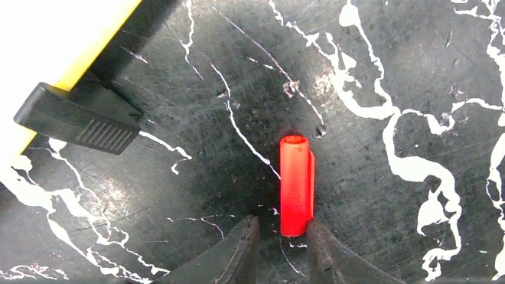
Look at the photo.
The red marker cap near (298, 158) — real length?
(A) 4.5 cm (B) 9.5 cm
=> A
